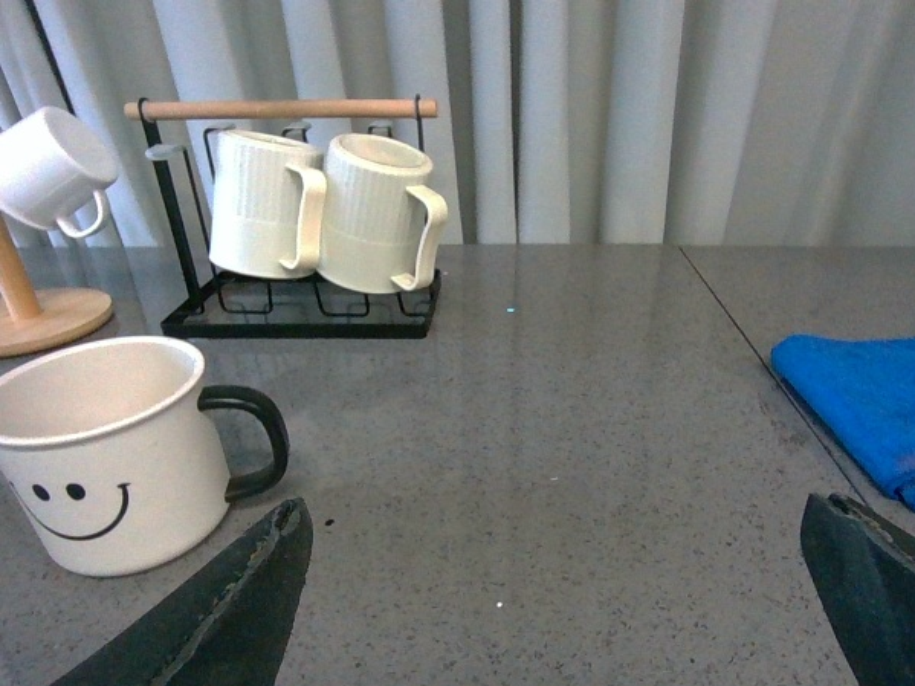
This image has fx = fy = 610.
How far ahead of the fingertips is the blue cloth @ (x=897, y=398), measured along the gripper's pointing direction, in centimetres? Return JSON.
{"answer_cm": 25.4}

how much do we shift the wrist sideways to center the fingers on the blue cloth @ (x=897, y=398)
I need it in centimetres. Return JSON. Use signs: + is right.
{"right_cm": 25.4}

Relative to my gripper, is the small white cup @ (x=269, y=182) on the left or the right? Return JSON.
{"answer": "left"}

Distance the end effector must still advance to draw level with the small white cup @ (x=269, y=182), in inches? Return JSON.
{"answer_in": 14.5}

